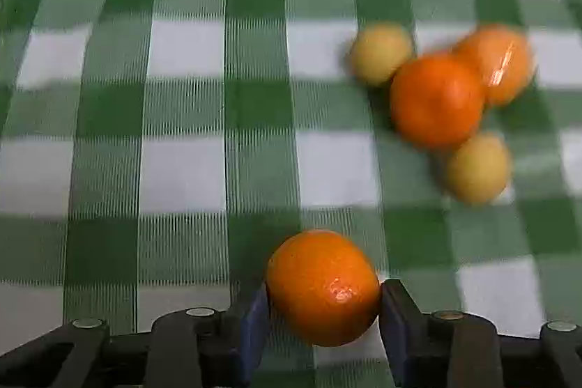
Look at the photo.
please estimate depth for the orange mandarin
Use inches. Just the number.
5.3
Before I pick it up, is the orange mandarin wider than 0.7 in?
yes
